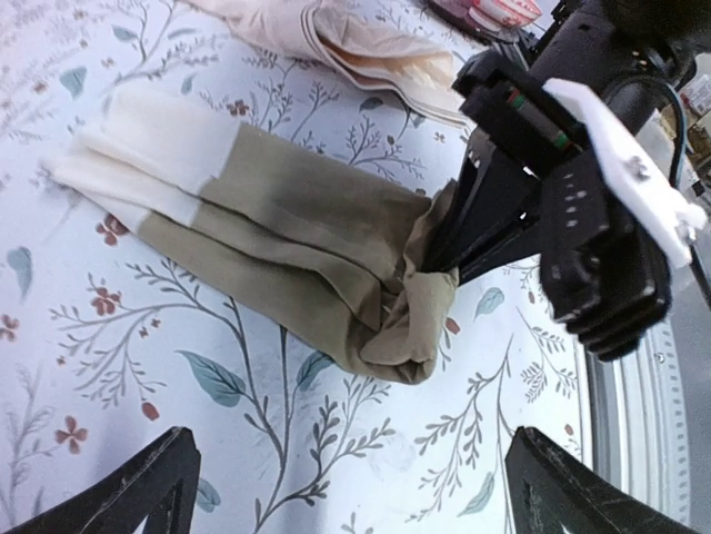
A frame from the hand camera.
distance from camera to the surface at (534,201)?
approximately 13.8 cm
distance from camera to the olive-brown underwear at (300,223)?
approximately 18.0 cm
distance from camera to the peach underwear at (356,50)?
approximately 24.7 cm
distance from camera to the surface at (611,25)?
approximately 10.7 cm
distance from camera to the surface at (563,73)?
approximately 12.4 cm
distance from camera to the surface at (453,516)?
approximately 14.5 cm
